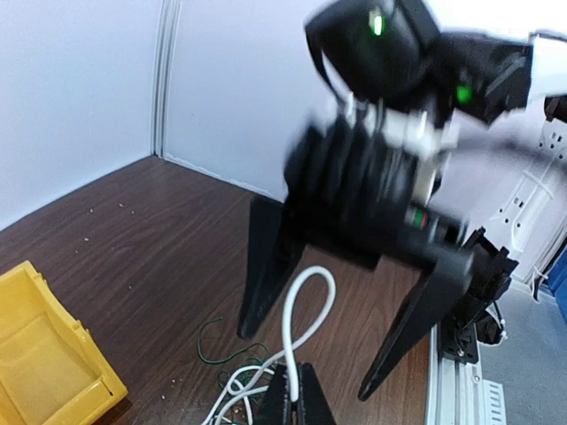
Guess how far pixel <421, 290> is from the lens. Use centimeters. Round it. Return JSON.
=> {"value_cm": 12}
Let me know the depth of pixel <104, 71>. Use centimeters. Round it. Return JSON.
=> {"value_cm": 49}
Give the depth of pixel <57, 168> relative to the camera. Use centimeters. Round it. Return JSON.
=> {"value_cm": 47}
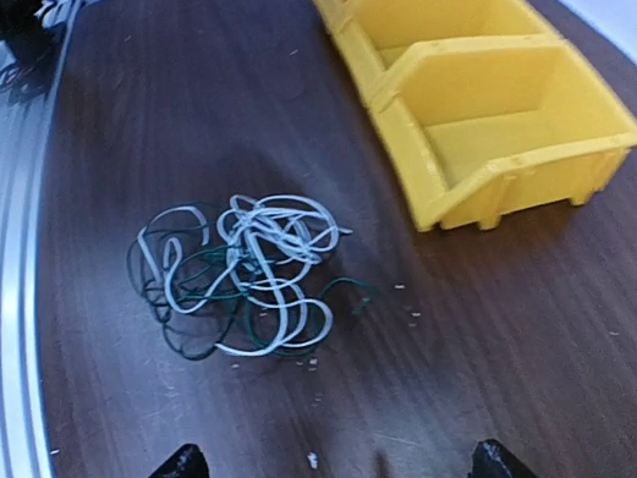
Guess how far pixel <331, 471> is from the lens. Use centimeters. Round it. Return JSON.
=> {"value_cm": 22}
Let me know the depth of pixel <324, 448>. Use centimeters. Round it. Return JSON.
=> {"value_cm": 22}
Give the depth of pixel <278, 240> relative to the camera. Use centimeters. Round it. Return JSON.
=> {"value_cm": 27}
